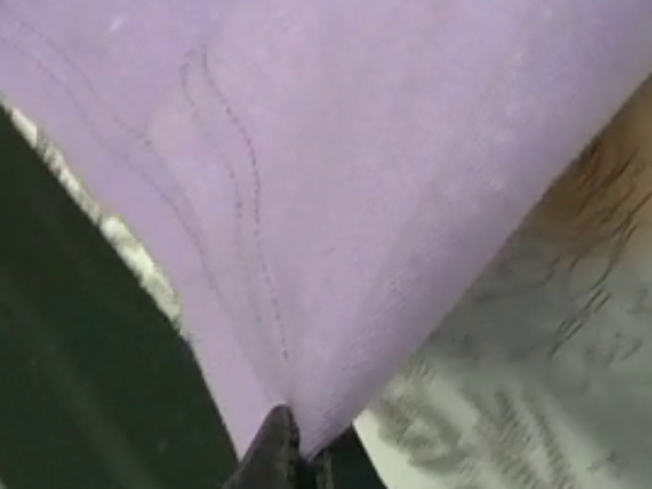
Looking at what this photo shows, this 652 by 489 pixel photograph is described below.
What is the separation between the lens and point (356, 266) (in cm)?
17.3

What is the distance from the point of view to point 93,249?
264 millimetres

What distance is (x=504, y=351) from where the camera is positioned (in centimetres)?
18.1

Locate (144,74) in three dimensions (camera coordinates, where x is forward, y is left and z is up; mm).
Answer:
(214, 40, 38)

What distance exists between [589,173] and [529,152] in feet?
0.043

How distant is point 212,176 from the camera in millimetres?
203

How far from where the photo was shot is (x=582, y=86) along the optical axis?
0.498 feet

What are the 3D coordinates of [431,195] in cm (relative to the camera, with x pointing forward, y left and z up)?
(16.6, -1.8, 0.8)

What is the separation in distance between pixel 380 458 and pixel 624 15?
0.107 meters

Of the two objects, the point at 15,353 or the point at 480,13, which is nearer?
the point at 480,13

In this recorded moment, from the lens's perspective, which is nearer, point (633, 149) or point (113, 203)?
point (633, 149)

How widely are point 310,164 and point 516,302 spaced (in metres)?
0.047

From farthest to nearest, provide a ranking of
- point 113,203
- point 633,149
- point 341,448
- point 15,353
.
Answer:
point 15,353 > point 113,203 > point 633,149 > point 341,448

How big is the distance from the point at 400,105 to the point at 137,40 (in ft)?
0.239

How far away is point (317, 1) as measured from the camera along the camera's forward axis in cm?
18.2

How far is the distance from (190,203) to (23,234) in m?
0.098

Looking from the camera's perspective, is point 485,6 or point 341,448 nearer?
point 341,448

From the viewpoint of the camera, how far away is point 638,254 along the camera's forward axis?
0.524 feet

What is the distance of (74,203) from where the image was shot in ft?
0.872

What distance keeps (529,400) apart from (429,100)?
0.059 meters

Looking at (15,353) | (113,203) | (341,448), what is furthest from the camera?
(15,353)

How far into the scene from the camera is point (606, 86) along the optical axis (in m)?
0.151

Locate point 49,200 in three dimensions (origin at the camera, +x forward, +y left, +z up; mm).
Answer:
(273, 79, 12)
